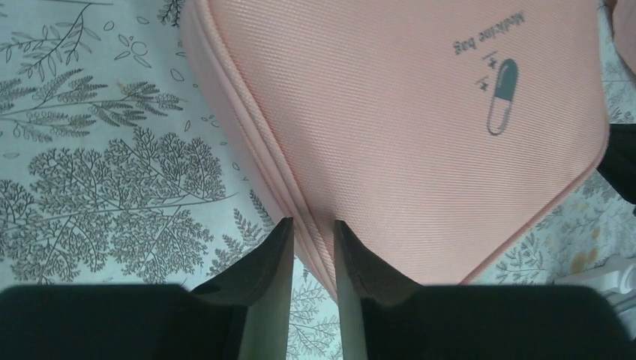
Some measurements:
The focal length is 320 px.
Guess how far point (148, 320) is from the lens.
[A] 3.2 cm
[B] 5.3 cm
A
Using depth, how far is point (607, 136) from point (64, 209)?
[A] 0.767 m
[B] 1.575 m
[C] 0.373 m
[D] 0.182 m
C
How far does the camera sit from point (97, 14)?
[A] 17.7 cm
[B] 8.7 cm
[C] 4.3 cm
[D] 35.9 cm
A
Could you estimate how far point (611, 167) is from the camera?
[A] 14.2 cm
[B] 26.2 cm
B
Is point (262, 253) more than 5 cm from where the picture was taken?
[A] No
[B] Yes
B
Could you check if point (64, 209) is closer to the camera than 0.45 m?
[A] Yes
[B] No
A
